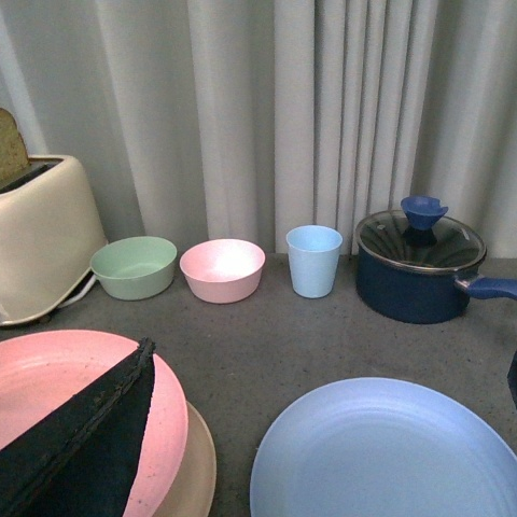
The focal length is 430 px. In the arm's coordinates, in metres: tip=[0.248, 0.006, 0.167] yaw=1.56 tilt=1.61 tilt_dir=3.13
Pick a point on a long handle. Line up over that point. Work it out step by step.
Long handle: at (483, 288)
Where the gripper would land: below the image
Gap right in the image ≈ 0.205 m
Gap up in the image ≈ 0.348 m
Image right, in the arm's axes = (cos(yaw), sin(yaw)) = (cos(1.56), sin(1.56)) = (0.011, 1.000)
Image up, in the arm's axes = (-sin(yaw), cos(yaw)) = (-1.000, 0.011)
Move = gap right × image right + gap up × image up = 0.205 × (0.011, 1.000) + 0.348 × (-1.000, 0.011) = (-0.346, 0.209) m
New position = tip + move = (0.248, 0.006) + (-0.346, 0.209) = (-0.098, 0.215) m
Length of the move = √((-0.346)² + 0.209²) = 0.404 m
Lined up before the move (within 0.02 m)? 0.404 ≥ 0.02, so no
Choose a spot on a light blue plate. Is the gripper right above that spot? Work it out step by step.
Light blue plate: at (368, 446)
Where the gripper would land: below the image
Gap right in the image ≈ 0.053 m
Gap up in the image ≈ 0.190 m
Image right, in the arm's axes = (cos(yaw), sin(yaw)) = (cos(1.56), sin(1.56)) = (0.011, 1.000)
Image up, in the arm's axes = (-sin(yaw), cos(yaw)) = (-1.000, 0.011)
Move = gap right × image right + gap up × image up = 0.053 × (0.011, 1.000) + 0.190 × (-1.000, 0.011) = (-0.189, 0.055) m
New position = tip + move = (0.248, 0.006) + (-0.189, 0.055) = (0.059, 0.061) m
Length of the move = √((-0.189)² + 0.055²) = 0.197 m
Lined up (within 0.02 m)? 0.197 ≥ 0.02, so no
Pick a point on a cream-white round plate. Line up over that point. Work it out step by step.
Cream-white round plate: at (191, 492)
Where the gripper would land: below the image
Gap right in the image ≈ -0.096 m
Gap up in the image ≈ 0.135 m
Image right, in the arm's axes = (cos(yaw), sin(yaw)) = (cos(1.56), sin(1.56)) = (0.011, 1.000)
Image up, in the arm's axes = (-sin(yaw), cos(yaw)) = (-1.000, 0.011)
Move = gap right × image right + gap up × image up = -0.096 × (0.011, 1.000) + 0.135 × (-1.000, 0.011) = (-0.136, -0.095) m
New position = tip + move = (0.248, 0.006) + (-0.136, -0.095) = (0.112, -0.089) m
Length of the move = √((-0.136)² + (-0.095)²) = 0.166 m
Lined up before the move (within 0.02 m)? 0.166 ≥ 0.02, so no
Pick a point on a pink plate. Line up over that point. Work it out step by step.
Pink plate: at (14, 381)
Where the gripper would land: below the image
Gap right in the image ≈ -0.275 m
Gap up in the image ≈ 0.220 m
Image right, in the arm's axes = (cos(yaw), sin(yaw)) = (cos(1.56), sin(1.56)) = (0.011, 1.000)
Image up, in the arm's axes = (-sin(yaw), cos(yaw)) = (-1.000, 0.011)
Move = gap right × image right + gap up × image up = -0.275 × (0.011, 1.000) + 0.220 × (-1.000, 0.011) = (-0.223, -0.273) m
New position = tip + move = (0.248, 0.006) + (-0.223, -0.273) = (0.025, -0.267) m
Length of the move = √((-0.223)² + (-0.273)²) = 0.353 m
Lined up before the move (within 0.02 m)? 0.353 ≥ 0.02, so no
